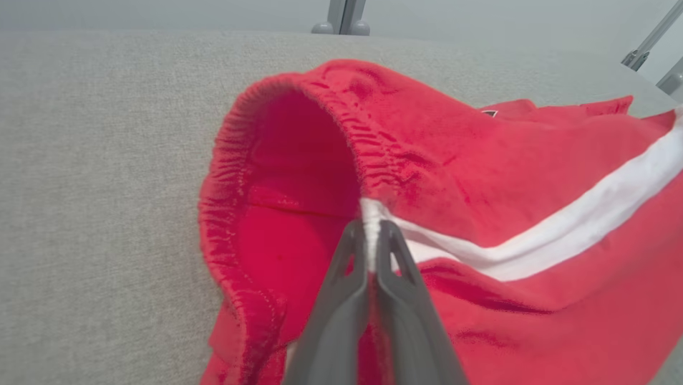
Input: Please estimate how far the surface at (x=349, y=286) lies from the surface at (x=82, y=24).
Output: Approximately 592 mm.
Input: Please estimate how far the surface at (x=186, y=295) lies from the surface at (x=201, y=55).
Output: Approximately 186 mm.
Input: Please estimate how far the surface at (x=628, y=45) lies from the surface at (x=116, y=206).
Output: Approximately 1326 mm.
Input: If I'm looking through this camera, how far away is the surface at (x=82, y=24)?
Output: Approximately 497 mm.
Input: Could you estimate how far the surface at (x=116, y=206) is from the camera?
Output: Approximately 167 mm.
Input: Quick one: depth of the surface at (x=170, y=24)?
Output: Approximately 533 mm.
